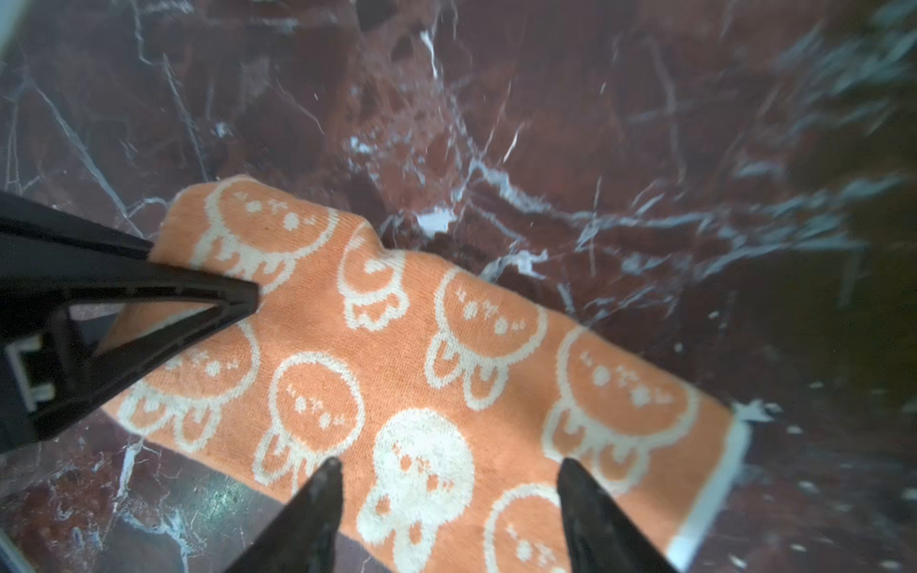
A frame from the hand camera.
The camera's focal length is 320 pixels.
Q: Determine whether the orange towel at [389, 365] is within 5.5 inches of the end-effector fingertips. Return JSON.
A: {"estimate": true}
